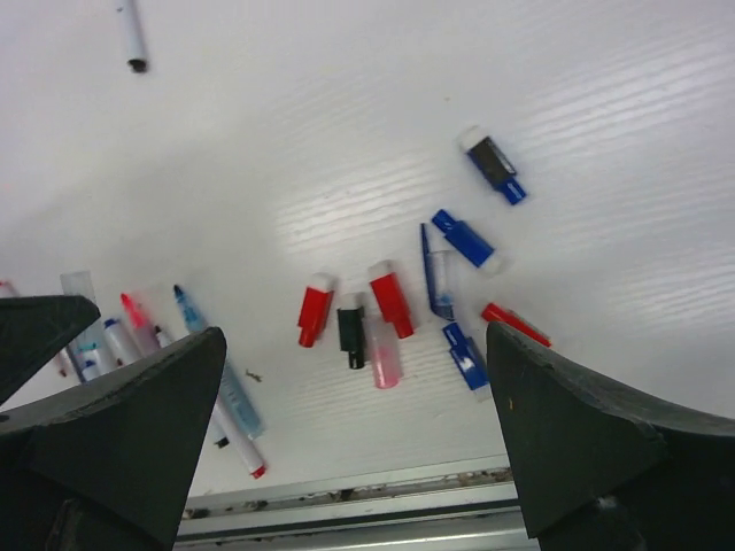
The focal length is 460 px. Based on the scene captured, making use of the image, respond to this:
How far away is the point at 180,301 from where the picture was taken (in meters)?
0.280

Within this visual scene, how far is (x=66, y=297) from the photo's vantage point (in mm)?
204

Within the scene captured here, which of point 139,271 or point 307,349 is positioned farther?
point 139,271

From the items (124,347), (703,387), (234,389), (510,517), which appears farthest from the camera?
(124,347)

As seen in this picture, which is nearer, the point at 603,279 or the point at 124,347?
the point at 603,279

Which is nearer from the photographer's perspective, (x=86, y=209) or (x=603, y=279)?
(x=603, y=279)

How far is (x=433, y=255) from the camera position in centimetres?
22.8

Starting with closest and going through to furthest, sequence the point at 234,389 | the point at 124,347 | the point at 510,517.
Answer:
the point at 510,517 < the point at 234,389 < the point at 124,347

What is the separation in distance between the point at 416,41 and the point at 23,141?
0.274 m

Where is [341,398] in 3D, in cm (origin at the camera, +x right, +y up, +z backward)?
(-1.6, -6.9, -25.9)

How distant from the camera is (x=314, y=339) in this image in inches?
9.85

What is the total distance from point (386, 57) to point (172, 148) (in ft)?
0.454

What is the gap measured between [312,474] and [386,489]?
0.048 meters

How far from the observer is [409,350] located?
0.243 m

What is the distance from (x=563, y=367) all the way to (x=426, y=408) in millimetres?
151

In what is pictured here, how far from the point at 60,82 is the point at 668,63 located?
0.344 m

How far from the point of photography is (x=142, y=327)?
29.1cm

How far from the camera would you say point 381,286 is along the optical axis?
230 mm

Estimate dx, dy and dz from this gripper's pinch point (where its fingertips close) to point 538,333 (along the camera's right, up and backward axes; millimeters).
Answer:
(85, -7, -65)

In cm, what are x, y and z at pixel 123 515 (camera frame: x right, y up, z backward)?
(-4.9, -4.7, -8.9)

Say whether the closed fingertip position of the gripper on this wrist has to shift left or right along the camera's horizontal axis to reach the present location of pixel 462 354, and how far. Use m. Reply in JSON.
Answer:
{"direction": "right", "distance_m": 0.051}

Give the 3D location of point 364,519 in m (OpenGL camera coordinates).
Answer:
(-0.003, -0.154, -0.289)

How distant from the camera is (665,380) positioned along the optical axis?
0.207 m

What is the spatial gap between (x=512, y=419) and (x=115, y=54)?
0.993ft

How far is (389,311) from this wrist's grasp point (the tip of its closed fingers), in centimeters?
8.3

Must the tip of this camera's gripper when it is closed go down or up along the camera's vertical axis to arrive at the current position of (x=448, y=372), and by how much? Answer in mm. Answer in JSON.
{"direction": "down", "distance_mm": 30}

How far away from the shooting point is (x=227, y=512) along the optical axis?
0.325m
